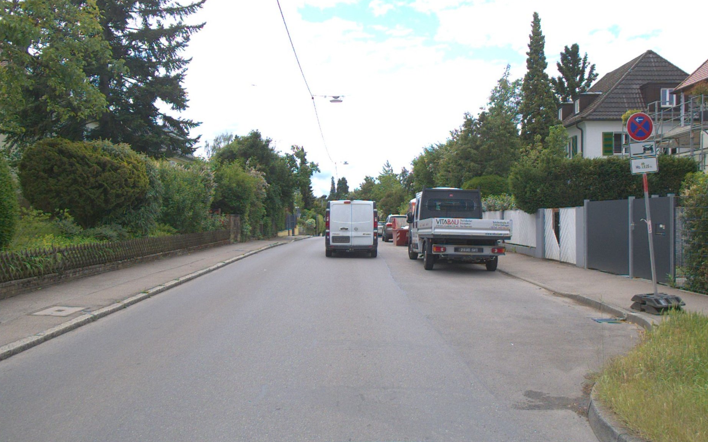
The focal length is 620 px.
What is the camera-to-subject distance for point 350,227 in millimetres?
20788

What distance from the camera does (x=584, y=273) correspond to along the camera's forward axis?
14343mm

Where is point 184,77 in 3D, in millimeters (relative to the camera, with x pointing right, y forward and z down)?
(-7497, 27319, -6048)

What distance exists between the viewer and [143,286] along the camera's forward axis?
12.3 m

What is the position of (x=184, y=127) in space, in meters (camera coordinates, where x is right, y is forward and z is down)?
(-8.33, 30.37, -4.40)

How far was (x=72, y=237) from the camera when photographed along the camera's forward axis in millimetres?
15407

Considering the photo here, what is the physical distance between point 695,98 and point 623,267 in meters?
13.2

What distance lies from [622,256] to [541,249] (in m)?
5.75

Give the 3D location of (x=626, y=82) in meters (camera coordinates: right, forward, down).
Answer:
(16.78, 37.62, -8.09)

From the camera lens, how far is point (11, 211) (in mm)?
11383

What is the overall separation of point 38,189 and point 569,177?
15.7 metres

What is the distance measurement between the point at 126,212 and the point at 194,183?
568 cm

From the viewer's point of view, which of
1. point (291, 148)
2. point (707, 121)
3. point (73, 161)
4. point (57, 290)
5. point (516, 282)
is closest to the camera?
point (57, 290)

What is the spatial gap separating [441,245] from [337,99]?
1168 cm

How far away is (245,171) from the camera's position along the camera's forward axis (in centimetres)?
3633

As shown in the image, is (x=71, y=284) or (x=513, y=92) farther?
(x=513, y=92)

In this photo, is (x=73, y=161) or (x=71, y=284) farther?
(x=73, y=161)

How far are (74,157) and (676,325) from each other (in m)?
15.3

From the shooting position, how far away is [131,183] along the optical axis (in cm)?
1709

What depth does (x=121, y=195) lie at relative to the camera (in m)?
17.4

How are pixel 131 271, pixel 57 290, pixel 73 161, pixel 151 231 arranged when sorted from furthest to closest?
1. pixel 151 231
2. pixel 73 161
3. pixel 131 271
4. pixel 57 290

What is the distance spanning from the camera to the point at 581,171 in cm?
1981

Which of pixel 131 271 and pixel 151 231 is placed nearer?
pixel 131 271
